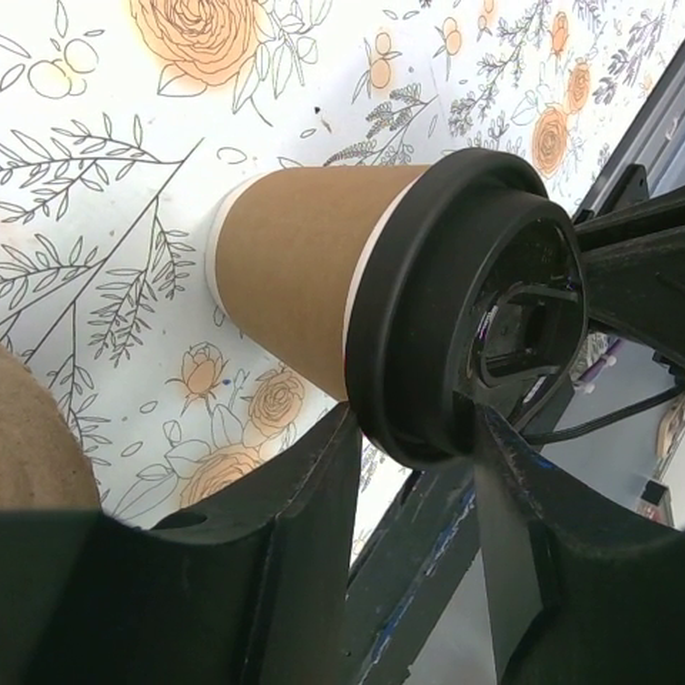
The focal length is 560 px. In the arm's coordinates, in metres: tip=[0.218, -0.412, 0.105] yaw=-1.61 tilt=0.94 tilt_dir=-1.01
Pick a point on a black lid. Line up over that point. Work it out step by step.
Black lid: pixel (468, 313)
Where the gripper would land: (227, 330)
Error right in the image ≈ -0.002 m
Error up in the image ≈ 0.034 m
Image right, in the arm's axes = (cos(yaw), sin(yaw)) = (cos(-1.61), sin(-1.61)) = (-0.039, -0.999)
Image up, in the arm's axes = (-sin(yaw), cos(yaw)) = (0.999, -0.039)
Move = error right × image right + error up × image up = -0.002 × (-0.039, -0.999) + 0.034 × (0.999, -0.039) = (0.034, 0.001) m
Target = tip + move = (0.218, -0.412) + (0.034, 0.001) = (0.252, -0.411) m
Distance to move = √(0.034² + 0.001²) = 0.034 m
Lined up already (within 0.02 m)? 0.034 ≥ 0.02, so no
